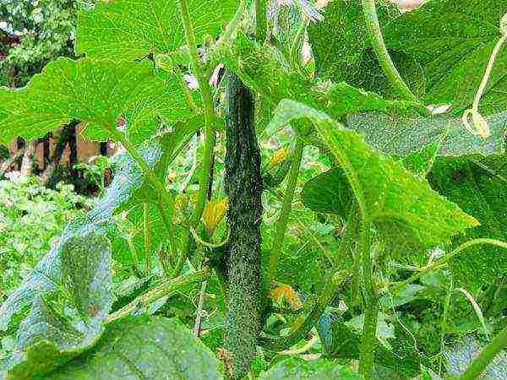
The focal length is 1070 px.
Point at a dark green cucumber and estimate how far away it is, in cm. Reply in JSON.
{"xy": [242, 226], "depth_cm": 103.7}
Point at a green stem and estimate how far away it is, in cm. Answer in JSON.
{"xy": [155, 183], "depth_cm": 107.1}
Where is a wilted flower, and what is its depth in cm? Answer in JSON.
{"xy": [214, 214], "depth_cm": 109.9}
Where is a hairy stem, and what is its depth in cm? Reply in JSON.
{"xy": [285, 211], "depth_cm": 106.1}
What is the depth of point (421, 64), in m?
1.171
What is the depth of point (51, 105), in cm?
100.5
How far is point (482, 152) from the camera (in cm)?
94.1
